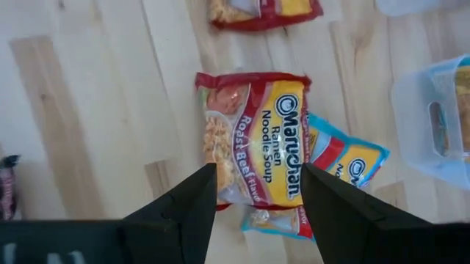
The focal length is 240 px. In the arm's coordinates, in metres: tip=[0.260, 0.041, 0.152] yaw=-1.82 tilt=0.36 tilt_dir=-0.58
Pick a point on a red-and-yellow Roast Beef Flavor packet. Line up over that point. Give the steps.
Red-and-yellow Roast Beef Flavor packet: pixel (252, 143)
Spot straight below the gripper: (232, 150)
Error right in the image: about 0.019 m
Error up in the image: about 0.007 m
Image right, in the arm's axes = (cos(yaw), sin(yaw)) = (cos(-1.82), sin(-1.82)) = (-0.247, -0.969)
Image up, in the arm's axes = (-sin(yaw), cos(yaw)) = (0.969, -0.247)
Move = error right * image right + error up * image up = 0.019 * (-0.247, -0.969) + 0.007 * (0.969, -0.247) = (0.002, -0.020) m
New position = tip + move = (0.260, 0.041) + (0.002, -0.020) = (0.262, 0.021) m
Length of the move = sqrt(0.002^2 + (-0.020)^2) = 0.02010 m
Lined up before moving (within 0.02 m)? 0.02010 >= 0.02, so no
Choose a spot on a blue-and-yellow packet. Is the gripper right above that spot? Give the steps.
Blue-and-yellow packet: pixel (352, 158)
Spot straight below the gripper: (232, 150)
Error right in the image: about 0.129 m
Error up in the image: about -0.011 m
Image right, in the arm's axes = (cos(yaw), sin(yaw)) = (cos(-1.82), sin(-1.82)) = (-0.247, -0.969)
Image up, in the arm's axes = (-sin(yaw), cos(yaw)) = (0.969, -0.247)
Move = error right * image right + error up * image up = 0.129 * (-0.247, -0.969) + (-0.011) * (0.969, -0.247) = (-0.043, -0.122) m
New position = tip + move = (0.260, 0.041) + (-0.043, -0.122) = (0.217, -0.081) m
Length of the move = sqrt((-0.043)^2 + (-0.122)^2) = 0.129 m
Lined up (within 0.02 m)? 0.129 >= 0.02, so no
